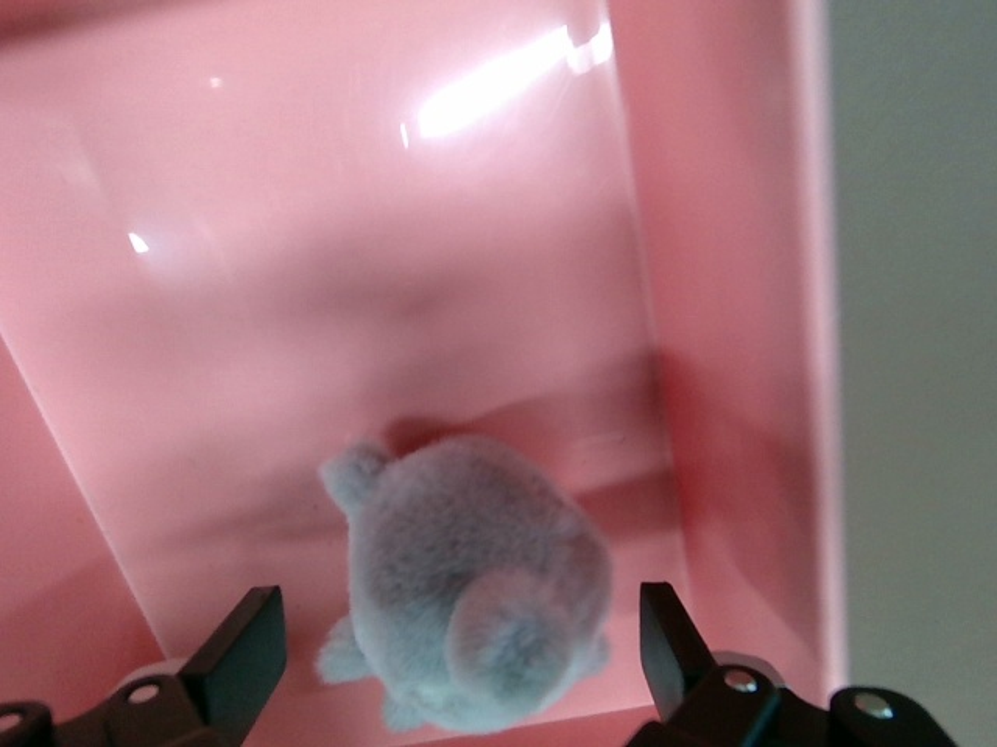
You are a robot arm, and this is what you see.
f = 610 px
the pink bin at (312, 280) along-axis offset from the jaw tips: 4 centimetres
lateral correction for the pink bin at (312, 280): left
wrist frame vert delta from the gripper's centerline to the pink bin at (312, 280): 9 centimetres up
